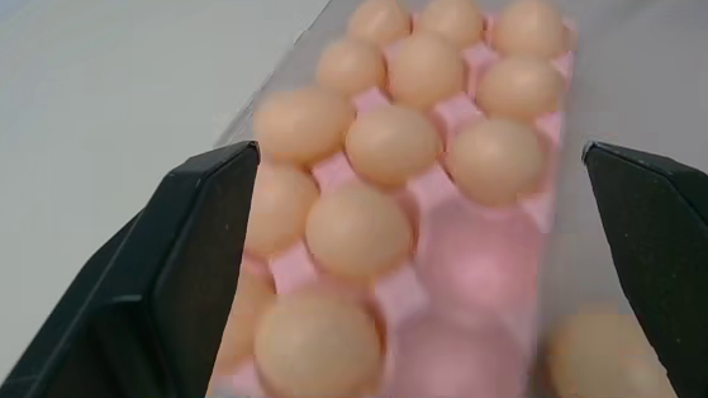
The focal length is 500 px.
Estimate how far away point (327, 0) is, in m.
0.392
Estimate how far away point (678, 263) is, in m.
0.074
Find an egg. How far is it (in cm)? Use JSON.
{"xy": [300, 124], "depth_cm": 21.8}
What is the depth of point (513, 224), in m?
0.191
